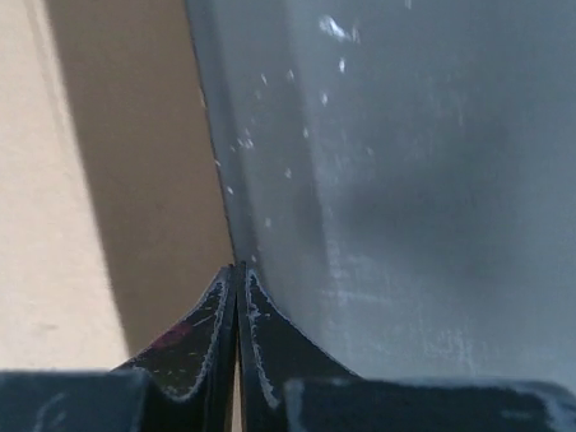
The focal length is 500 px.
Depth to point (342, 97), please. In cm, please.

15.7

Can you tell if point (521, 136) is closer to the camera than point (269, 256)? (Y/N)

Y

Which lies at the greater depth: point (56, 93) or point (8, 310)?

point (8, 310)

